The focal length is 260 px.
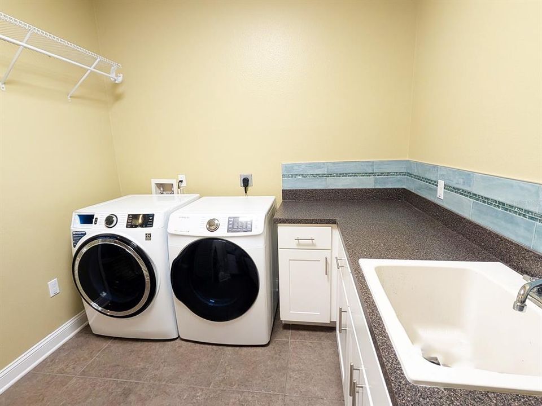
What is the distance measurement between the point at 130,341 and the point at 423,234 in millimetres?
2001

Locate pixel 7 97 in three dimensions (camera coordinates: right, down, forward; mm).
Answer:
(-1511, -607, 1515)

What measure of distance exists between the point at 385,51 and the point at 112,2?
212 centimetres

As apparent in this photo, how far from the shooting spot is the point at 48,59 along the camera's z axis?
68.9 inches

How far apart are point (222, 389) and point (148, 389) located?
1.36 ft

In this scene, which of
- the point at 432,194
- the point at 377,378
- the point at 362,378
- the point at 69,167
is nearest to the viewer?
the point at 377,378

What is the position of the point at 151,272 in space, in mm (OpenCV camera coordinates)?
(-749, 435, 1648)

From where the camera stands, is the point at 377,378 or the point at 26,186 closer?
the point at 377,378

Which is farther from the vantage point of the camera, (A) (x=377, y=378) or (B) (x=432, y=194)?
(B) (x=432, y=194)

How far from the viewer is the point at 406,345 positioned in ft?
1.92

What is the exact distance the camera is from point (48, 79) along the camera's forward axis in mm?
1754

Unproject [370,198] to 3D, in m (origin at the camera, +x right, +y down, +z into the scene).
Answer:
(0.77, -0.03, 2.06)

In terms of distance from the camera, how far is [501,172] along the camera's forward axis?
1007 millimetres

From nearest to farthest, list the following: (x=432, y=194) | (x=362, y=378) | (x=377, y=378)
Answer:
(x=377, y=378)
(x=362, y=378)
(x=432, y=194)

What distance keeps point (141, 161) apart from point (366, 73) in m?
1.95

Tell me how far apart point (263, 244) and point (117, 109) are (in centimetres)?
178

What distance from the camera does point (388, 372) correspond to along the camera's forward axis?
1.74 ft

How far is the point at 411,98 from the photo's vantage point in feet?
6.27

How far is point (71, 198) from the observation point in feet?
6.28

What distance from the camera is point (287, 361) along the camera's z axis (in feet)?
5.33

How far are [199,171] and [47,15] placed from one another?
1387 mm

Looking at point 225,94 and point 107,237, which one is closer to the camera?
point 107,237

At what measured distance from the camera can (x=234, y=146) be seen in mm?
2166
